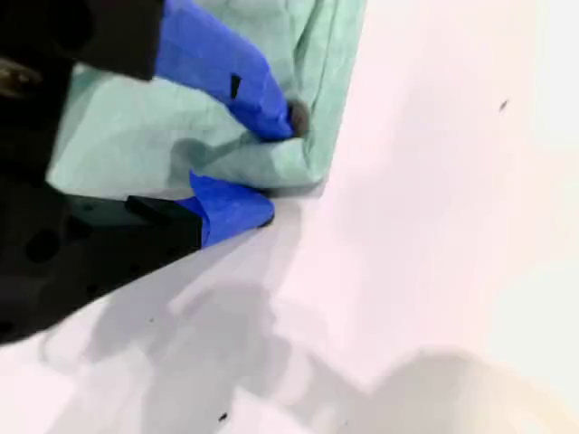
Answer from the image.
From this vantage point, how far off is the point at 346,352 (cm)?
13.0cm
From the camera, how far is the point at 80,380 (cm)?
17.2cm
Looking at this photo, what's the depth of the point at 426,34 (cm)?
14.4cm
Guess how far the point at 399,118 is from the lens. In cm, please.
14.1cm
